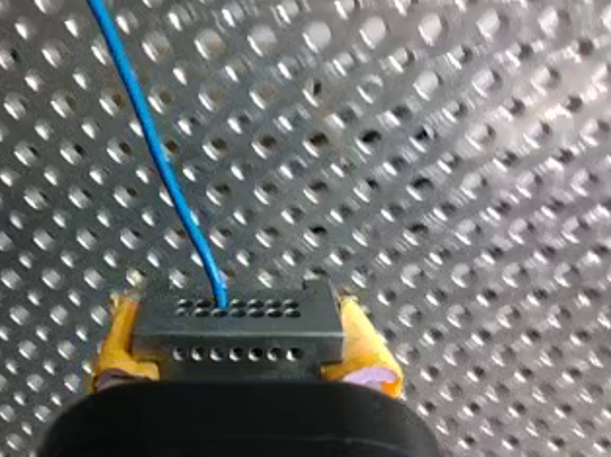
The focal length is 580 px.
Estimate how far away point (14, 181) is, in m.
0.254
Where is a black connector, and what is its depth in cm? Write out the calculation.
Position in the image: (236, 317)
Edges: (133, 329), (341, 331)
Size in pixels = √((341 − 133)² + (331 − 329)²) = 208 px
True size ≈ 4.0 cm
Depth = focal length × true size / size in pixels = 580 × 4.0 / 208 = 11.2 cm
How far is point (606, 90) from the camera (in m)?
0.210
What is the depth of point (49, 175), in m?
0.250
